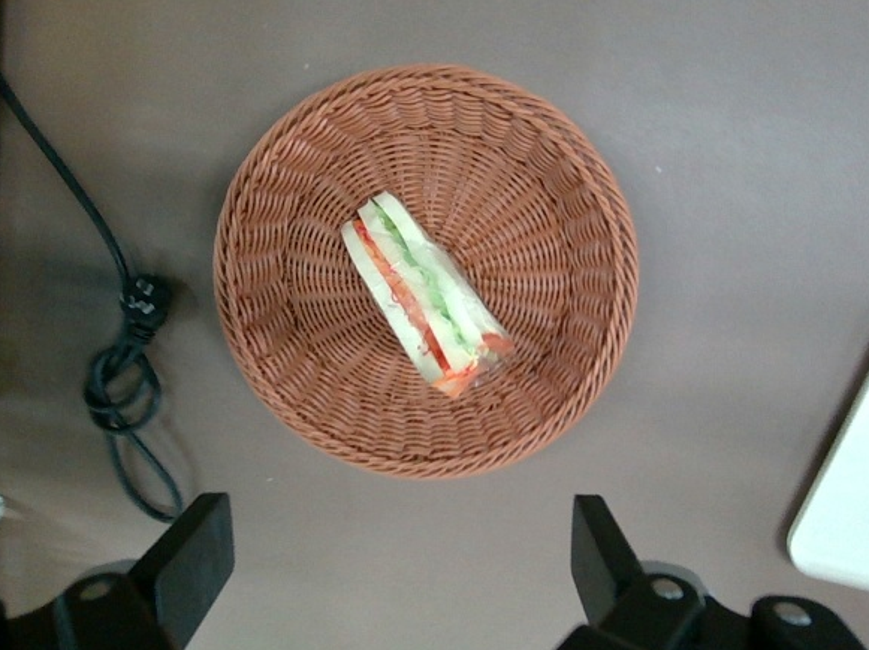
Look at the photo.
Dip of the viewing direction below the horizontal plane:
73°
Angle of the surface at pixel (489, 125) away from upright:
29°
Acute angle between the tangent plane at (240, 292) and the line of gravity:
26°
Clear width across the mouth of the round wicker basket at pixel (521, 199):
27.4 centimeters
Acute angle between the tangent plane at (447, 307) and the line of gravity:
43°
